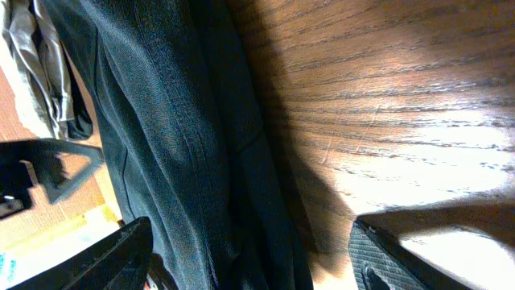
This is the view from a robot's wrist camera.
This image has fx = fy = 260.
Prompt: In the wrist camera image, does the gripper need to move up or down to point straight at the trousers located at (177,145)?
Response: up

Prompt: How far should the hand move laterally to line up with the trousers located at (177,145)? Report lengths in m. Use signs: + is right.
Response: -0.030

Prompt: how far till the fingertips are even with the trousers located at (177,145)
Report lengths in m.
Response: 0.020

